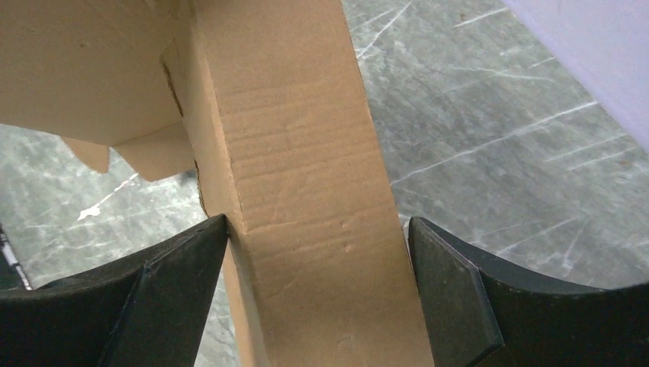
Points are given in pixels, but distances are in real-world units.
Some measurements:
What's the spatial distance between the point at (546, 206) and the point at (595, 316)? Tell me briefly.
Just about 37.7 centimeters.
Report the depth value at the point at (595, 316). Tell me briefly.
Close to 4.7 centimeters.
How far back from the lens is the point at (253, 177)? Tell me briefly.
I'd estimate 12.6 centimeters.
Determine the distance from the point at (253, 177) to the point at (258, 214). Tell me briefly.
I get 1.4 centimeters.
Of the point at (60, 93) and the point at (546, 206), which sits deeper in the scene? Tell me briefly.
I'd go with the point at (546, 206).
Find the depth of the point at (258, 214). Tell me briefly.
Around 12.5 centimeters.
